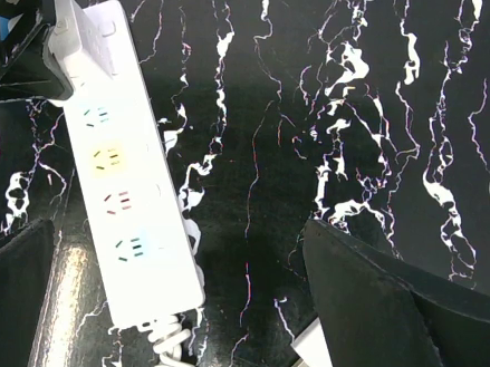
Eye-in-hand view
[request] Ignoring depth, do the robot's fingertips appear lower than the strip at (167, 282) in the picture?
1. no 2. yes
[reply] 1.
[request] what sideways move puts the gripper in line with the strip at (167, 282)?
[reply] Left: 10 mm.
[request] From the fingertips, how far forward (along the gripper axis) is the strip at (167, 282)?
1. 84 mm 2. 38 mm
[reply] 1.
